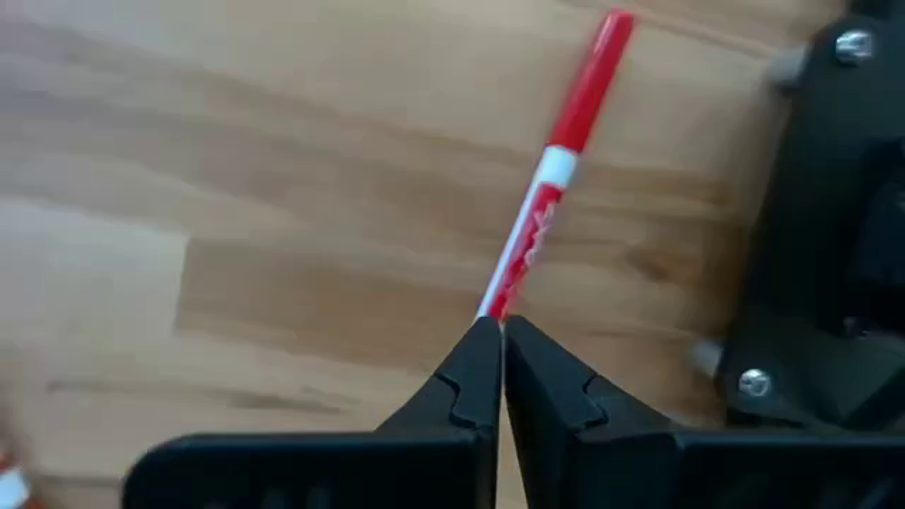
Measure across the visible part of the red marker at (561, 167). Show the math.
Physical span ≈ 1.2 cm
Opposite edges: (540, 159), (574, 173)
Span in pixels = √((574 - 540)² + (173 - 159)²) = 37 px
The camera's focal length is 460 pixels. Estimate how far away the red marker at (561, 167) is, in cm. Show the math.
Distance = focal length × physical span / span in pixels = 460 × 1.2 / 37 = 14.9 cm
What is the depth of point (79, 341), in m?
0.15
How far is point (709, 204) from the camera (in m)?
0.16
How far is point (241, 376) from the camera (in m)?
0.16
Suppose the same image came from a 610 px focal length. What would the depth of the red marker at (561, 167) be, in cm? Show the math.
Distance = focal length × physical span / span in pixels = 610 × 1.2 / 37 = 19.8 cm
